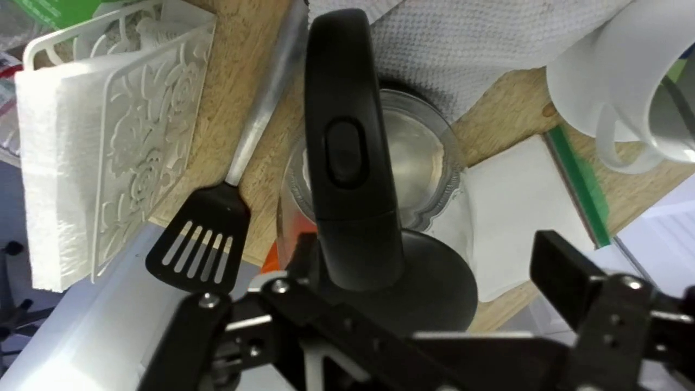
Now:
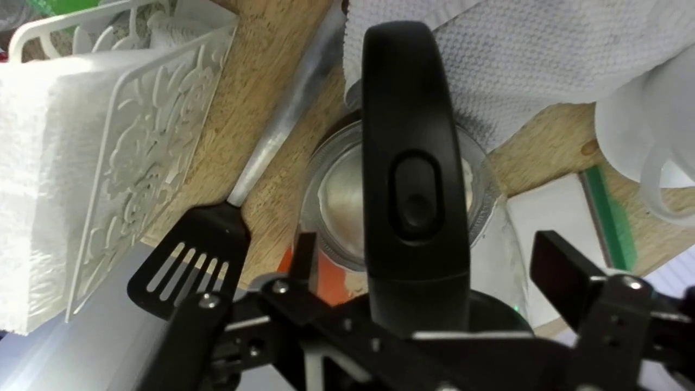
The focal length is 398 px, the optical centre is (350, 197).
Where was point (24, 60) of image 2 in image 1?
[36, 68]
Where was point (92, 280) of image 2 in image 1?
[109, 248]
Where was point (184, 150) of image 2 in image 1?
[181, 137]
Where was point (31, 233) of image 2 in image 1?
[55, 206]
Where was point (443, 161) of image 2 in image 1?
[367, 123]
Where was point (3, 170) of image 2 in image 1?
[29, 156]
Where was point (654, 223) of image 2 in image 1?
[622, 177]
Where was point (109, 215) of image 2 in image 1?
[117, 192]
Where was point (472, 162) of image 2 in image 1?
[434, 130]
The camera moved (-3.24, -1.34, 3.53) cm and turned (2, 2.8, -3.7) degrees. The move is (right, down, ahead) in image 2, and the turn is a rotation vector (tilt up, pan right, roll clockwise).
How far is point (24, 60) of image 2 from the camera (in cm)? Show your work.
Match in image 1: (36, 68)
Lens distortion: small
Corrected for the turn = (36, 68) rotated by (-2, -2.8, 3.7) degrees = (16, 57)
Shift in x = 16 - 24 = -8 px, too small to triangulate
Depth by eye: about 14.3 cm
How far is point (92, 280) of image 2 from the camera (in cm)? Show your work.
Match in image 1: (109, 248)
Lens distortion: small
Corrected for the turn = (109, 248) rotated by (-2, -2.8, 3.7) degrees = (77, 247)
Shift in y = 247 - 280 = -33 px
Pixels from centre = 247 - 197 = 50 px
Depth = (focal length * move down - pixels from centre * move ahead) / shift = (398 * (-1.34) - 50 * 3.53) / (-33) = (-533.32 - 176.5) / (-33) = -709.82 / (-33) = 21.5 cm
